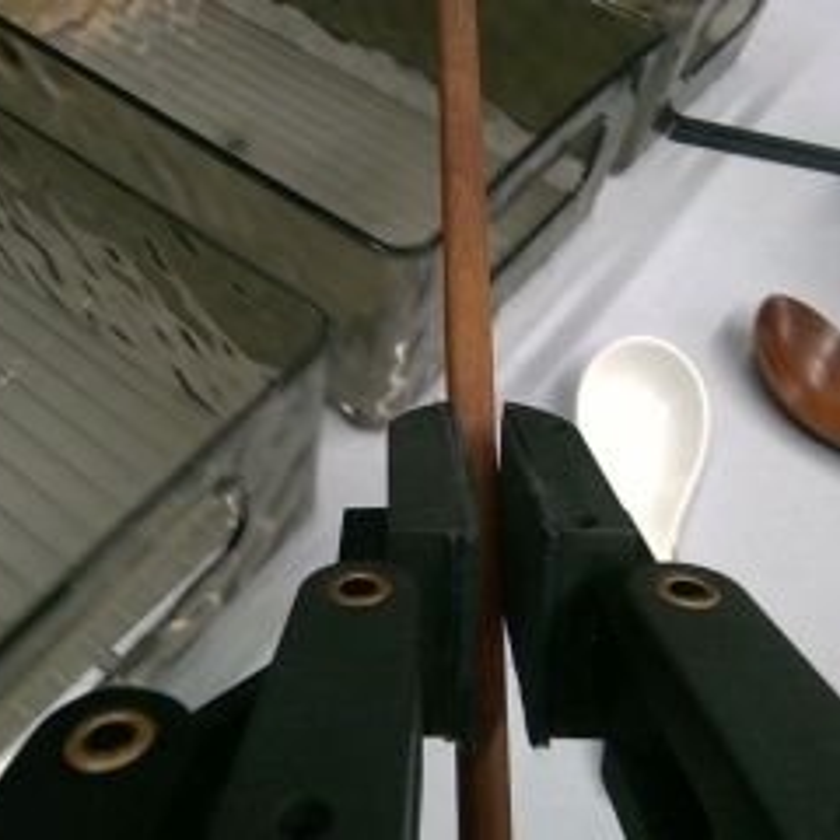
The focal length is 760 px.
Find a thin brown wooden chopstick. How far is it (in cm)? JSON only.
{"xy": [463, 264], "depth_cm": 11.2}
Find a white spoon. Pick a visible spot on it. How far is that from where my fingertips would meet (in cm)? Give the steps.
Where the fingertips would meet: at (474, 470), depth ≈ 11.4 cm
White spoon: at (642, 393), depth ≈ 23.8 cm
Ahead = object depth - fingertip depth = 23.8 - 11.4 = 12.4 cm
Right of the fingertips ≈ 6.3 cm
Down from the fingertips ≈ -1.6 cm
Total distance = sqrt(ahead^2 + right^2 + down^2) = sqrt(12.4^2 + 6.3^2 + (-1.6)^2) = 14.0 cm
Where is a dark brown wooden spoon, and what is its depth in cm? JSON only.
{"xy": [827, 390], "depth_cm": 25.3}
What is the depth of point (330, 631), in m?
0.064
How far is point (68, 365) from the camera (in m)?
0.235
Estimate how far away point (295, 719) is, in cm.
5.5
